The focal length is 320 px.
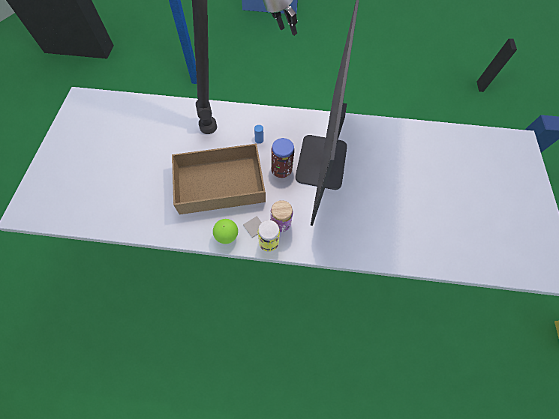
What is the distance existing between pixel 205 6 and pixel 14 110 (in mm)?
2196

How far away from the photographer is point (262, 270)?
69.91 inches

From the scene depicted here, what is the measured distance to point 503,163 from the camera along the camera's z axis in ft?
4.00

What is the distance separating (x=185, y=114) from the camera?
1.28 meters

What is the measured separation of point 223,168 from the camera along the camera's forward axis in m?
1.17

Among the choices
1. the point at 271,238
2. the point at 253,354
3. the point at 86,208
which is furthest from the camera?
the point at 253,354

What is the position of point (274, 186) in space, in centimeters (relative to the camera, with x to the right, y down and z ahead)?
(-1.7, -8.4, 114.5)

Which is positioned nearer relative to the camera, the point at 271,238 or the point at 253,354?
the point at 271,238

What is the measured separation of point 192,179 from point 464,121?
2045 mm

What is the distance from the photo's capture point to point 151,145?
47.49 inches

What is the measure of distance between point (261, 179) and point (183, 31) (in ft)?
4.82

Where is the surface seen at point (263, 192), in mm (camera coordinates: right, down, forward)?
(-53, -57, 1048)

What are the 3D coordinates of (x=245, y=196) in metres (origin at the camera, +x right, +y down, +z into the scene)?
(-0.112, -0.045, 1.049)

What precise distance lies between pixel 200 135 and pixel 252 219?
1.376ft

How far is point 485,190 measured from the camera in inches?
45.87

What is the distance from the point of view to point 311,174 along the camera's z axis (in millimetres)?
1160

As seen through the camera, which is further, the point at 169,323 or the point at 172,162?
the point at 169,323

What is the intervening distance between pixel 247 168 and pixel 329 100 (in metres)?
1.42

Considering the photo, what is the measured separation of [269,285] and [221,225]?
33.20 inches

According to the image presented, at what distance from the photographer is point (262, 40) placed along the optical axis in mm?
2592

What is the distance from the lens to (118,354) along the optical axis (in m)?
1.57

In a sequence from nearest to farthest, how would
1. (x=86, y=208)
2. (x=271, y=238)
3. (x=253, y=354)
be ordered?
(x=271, y=238) < (x=86, y=208) < (x=253, y=354)
